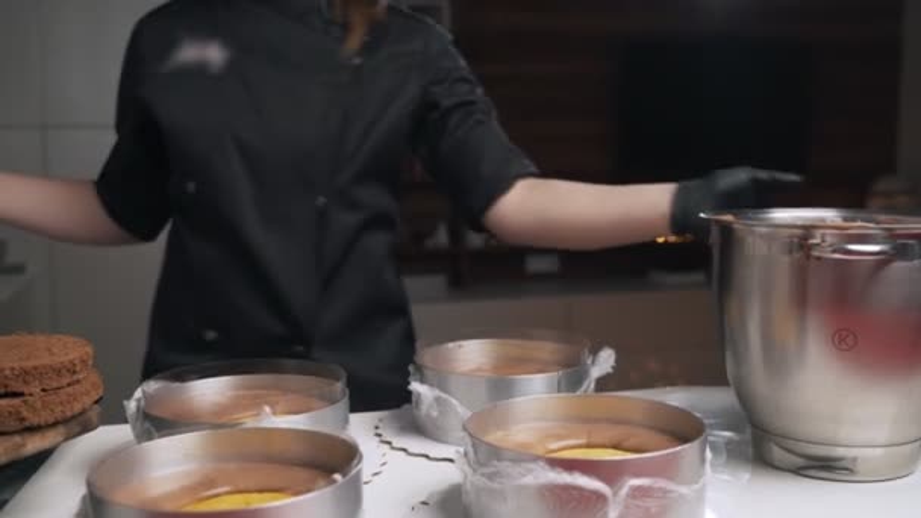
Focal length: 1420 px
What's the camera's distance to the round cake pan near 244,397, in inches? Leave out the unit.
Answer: 59.3
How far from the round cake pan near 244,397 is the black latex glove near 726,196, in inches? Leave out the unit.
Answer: 23.4
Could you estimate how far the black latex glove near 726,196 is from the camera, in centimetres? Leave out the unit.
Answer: 163.5
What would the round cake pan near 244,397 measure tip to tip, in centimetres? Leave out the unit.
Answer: 21.9
